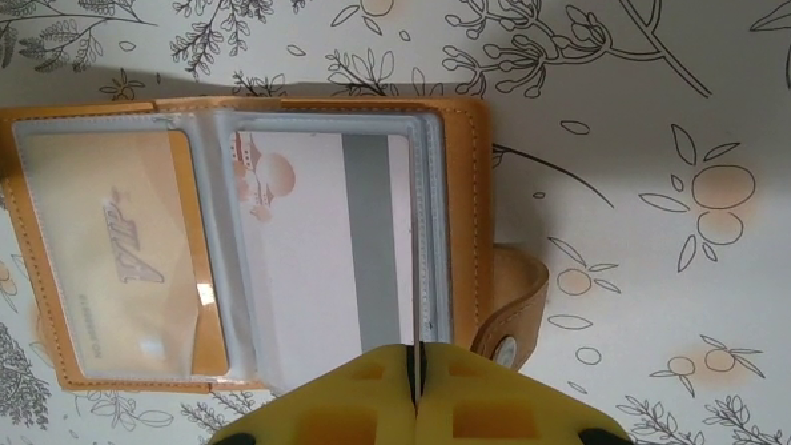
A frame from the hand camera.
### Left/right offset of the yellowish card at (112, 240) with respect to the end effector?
left: 3.8 inches

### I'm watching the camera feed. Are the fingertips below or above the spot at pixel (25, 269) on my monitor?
below

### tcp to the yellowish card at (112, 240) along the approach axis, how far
around 2.9 inches

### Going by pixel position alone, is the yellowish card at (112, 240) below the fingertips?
no

